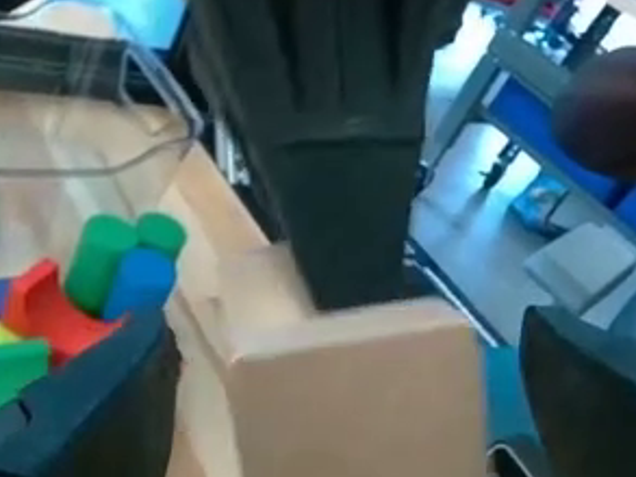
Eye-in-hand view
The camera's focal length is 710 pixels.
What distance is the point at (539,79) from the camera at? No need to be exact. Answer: 2092 mm
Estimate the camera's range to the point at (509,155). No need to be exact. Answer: 2879 mm
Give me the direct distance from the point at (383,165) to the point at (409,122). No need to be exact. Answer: 9 mm
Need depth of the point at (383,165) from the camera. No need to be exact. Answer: 120 mm
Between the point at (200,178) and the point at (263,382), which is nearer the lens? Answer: the point at (263,382)
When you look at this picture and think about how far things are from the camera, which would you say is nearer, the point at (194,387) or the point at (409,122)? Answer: the point at (409,122)
